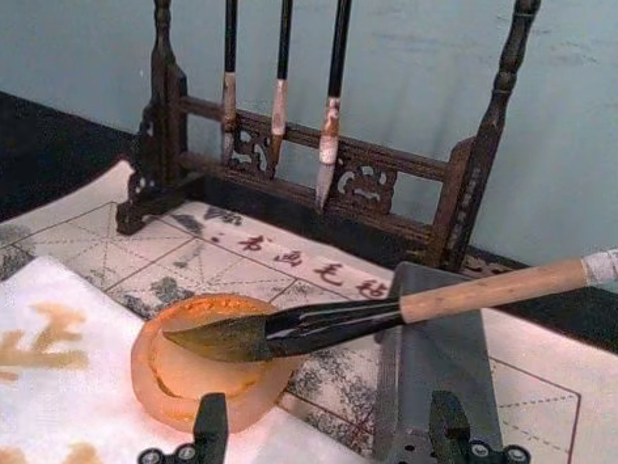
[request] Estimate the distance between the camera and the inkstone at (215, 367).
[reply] 11.0 inches
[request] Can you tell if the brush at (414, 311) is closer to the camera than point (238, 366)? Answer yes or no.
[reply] yes
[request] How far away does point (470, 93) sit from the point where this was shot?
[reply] 16.5 inches
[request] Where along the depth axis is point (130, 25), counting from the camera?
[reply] 22.7 inches
